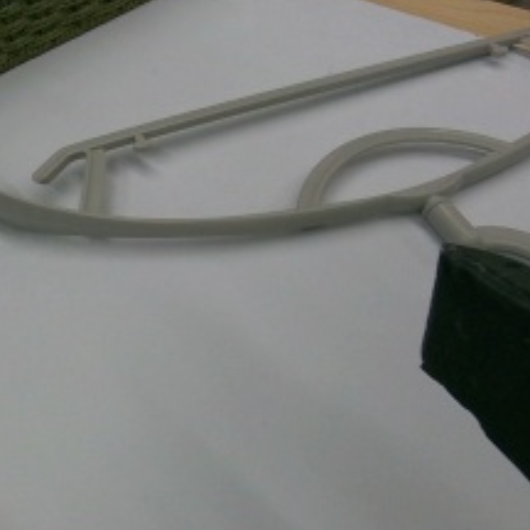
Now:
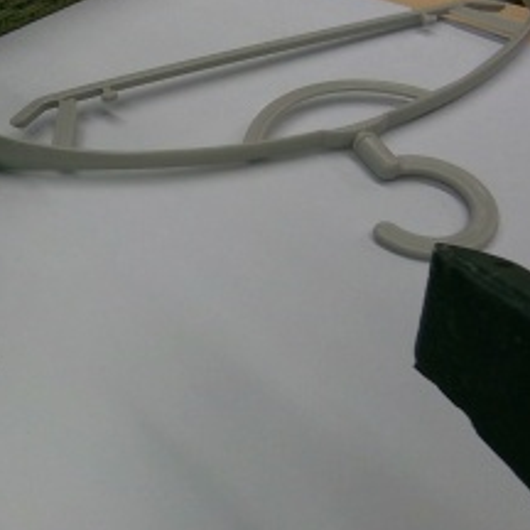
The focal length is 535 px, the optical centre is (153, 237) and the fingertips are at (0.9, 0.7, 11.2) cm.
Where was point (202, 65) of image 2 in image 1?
[245, 107]
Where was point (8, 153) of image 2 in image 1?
[31, 216]
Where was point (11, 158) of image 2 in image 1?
[33, 221]
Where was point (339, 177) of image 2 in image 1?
[408, 249]
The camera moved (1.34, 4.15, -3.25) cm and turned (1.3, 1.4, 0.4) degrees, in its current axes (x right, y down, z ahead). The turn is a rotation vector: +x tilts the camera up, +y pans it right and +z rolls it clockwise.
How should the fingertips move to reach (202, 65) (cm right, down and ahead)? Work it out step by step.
Match in image 1: (245, 107)
Lens distortion: small
Without the rotation = (245, 107) rotated by (-1.3, -1.4, -0.4) degrees = (230, 120)
Disparity in y = 120 - 65 = 55 px
Pixels from centre = 120 - 237 = -117 px
Depth = (focal length * move down - pixels from centre * move ahead) / disparity = (535 * 4.15 - (-117) * (-3.25)) / 55 = (2220.25 - 380.25) / 55 = 1840 / 55 = 33.5 cm
Right of the camera = (x - centre x) * depth / focal length = (202 - 153) * 33.5 / 535 = 3.1 cm
Down from the camera = (y - centre y) * depth / focal length = (65 - 237) * 33.5 / 535 = -10.8 cm
Offset = (right, down, depth) - fingertips = (3.1, -10.8, 33.5) - (0.9, 0.7, 11.2) = (2.2, -11.5, 22.3) cm
Would closing now pinch that exact spot? no
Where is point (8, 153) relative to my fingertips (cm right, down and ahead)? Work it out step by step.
Match in image 1: (31, 216)
Lens distortion: small
Without the rotation = (31, 216) rotated by (-1.3, -1.4, -0.4) degrees = (17, 229)
Disparity in y = 229 - 153 = 76 px
Pixels from centre = 229 - 237 = -8 px
Depth = (focal length * move down - pixels from centre * move ahead) / disparity = (535 * 4.15 - (-8) * (-3.25)) / 76 = (2220.25 - 26) / 76 = 2194.25 / 76 = 28.9 cm
Right of the camera = (x - centre x) * depth / focal length = (8 - 153) * 28.9 / 535 = -7.8 cm
Down from the camera = (y - centre y) * depth / focal length = (153 - 237) * 28.9 / 535 = -4.5 cm
Offset = (right, down, depth) - fingertips = (-7.8, -4.5, 28.9) - (0.9, 0.7, 11.2) = (-8.7, -5.2, 17.7) cm
Would closing now pinch that exact spot? no
